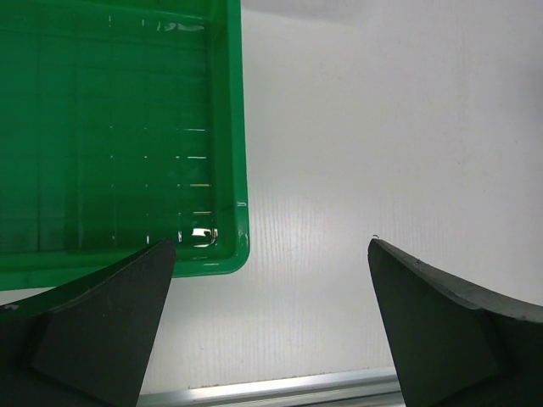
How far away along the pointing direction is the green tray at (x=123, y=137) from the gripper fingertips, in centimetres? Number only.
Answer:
15
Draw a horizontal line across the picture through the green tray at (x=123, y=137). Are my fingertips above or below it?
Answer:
Below.
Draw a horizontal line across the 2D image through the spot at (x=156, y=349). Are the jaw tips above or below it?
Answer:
Above.
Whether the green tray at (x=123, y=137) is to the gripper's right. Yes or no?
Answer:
No.
